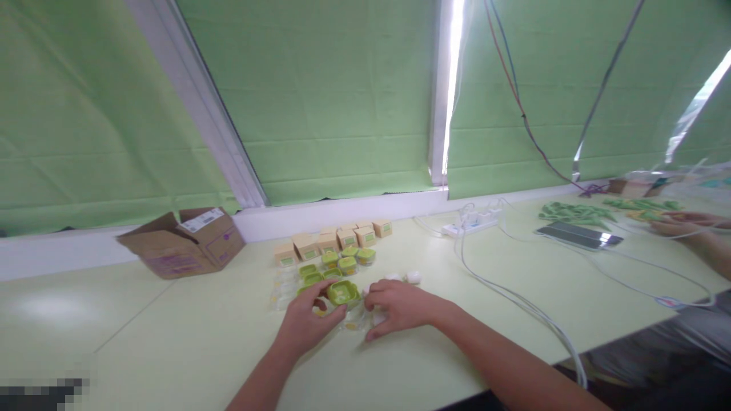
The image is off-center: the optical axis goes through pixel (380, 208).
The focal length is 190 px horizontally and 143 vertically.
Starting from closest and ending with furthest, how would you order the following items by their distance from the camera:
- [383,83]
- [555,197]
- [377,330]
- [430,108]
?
[377,330], [383,83], [430,108], [555,197]

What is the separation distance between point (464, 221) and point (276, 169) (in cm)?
75.7

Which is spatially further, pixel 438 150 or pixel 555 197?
pixel 555 197

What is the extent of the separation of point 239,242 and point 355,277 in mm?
496

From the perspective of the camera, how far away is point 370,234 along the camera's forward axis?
0.59 meters

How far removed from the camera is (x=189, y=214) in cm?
60.9

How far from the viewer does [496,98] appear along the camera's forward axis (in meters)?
0.68

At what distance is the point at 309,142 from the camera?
0.72 meters

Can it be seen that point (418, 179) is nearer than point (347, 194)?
No

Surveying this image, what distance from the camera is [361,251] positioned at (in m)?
0.52

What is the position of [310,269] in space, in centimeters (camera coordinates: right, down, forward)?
(-18.8, 21.8, 49.7)

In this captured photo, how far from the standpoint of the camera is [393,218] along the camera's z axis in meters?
0.77

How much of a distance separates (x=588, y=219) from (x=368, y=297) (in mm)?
870

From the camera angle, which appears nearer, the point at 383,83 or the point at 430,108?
the point at 383,83

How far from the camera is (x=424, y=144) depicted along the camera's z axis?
2.670 feet

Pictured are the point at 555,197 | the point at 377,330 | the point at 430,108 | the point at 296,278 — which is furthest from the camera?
the point at 555,197

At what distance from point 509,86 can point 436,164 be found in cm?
41.9

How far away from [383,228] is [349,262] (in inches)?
8.52

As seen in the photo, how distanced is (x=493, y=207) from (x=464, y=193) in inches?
7.31

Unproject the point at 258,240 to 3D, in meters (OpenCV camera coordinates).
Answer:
(-0.455, 0.157, 0.688)

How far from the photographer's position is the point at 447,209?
2.701 ft

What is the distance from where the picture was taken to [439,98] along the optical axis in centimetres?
68.5

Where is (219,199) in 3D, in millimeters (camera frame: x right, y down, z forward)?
(-625, -43, 721)
